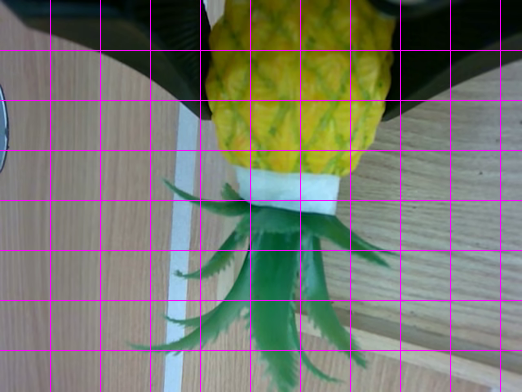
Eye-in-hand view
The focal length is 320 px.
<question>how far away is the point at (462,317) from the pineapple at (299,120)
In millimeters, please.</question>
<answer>about 112 millimetres</answer>
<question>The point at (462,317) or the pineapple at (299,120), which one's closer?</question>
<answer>the pineapple at (299,120)</answer>
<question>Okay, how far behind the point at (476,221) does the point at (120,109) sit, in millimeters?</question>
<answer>about 56 millimetres</answer>
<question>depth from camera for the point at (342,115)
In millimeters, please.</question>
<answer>about 86 millimetres</answer>
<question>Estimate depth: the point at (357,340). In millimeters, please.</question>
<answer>about 130 millimetres</answer>
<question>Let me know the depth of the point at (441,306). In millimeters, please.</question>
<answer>about 132 millimetres</answer>
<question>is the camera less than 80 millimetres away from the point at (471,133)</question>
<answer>no</answer>
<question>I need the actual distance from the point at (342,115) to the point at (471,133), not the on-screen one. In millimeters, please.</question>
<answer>about 71 millimetres</answer>
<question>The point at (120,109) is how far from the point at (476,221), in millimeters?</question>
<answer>about 186 millimetres</answer>
